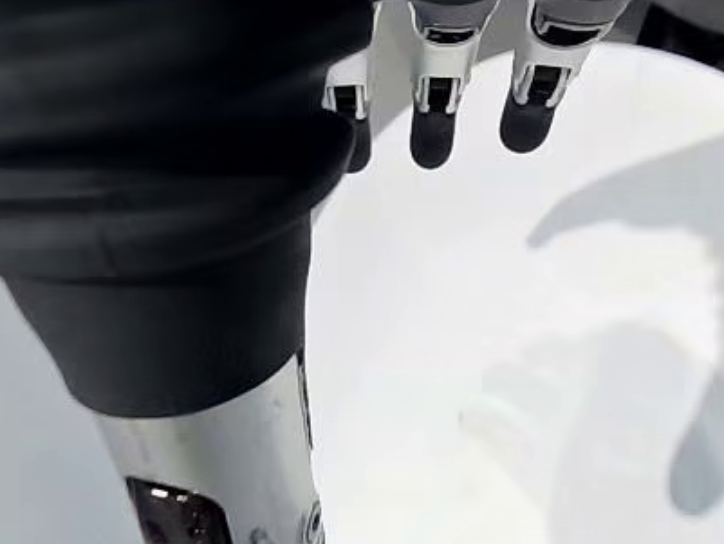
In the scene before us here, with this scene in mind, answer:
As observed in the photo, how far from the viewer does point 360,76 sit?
0.138 meters

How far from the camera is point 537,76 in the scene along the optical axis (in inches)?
5.81

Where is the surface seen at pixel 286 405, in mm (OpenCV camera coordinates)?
(-10, 17, 70)

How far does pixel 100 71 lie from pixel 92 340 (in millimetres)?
28

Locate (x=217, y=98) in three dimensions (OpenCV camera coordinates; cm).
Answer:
(-1.3, -1.5, 4.7)

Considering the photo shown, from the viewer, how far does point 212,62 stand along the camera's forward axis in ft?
0.150

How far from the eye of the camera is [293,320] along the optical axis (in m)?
0.067

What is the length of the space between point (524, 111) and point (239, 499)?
0.141 metres

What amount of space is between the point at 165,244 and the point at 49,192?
1.1cm

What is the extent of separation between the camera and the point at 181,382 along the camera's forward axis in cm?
6.0

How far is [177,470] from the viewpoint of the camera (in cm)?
6.5

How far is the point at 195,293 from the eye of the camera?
0.185 ft

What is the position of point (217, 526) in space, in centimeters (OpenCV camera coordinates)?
(-1.8, 3.2, 7.0)

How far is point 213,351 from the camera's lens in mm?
60

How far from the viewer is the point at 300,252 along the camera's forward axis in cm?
6.4

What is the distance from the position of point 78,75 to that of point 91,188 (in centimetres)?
1.0
